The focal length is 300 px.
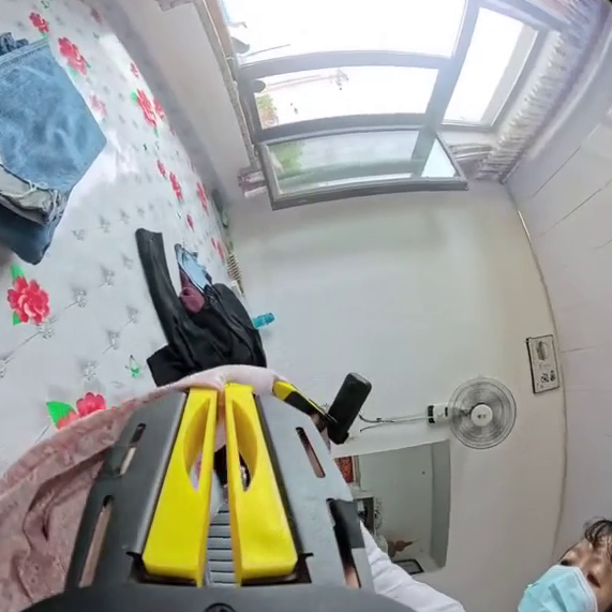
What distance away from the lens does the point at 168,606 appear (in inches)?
1.24

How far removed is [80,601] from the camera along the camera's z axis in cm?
2.5

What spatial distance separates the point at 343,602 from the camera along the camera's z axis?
0.04 meters

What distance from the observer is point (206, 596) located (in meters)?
0.04

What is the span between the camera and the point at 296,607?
0.04 metres
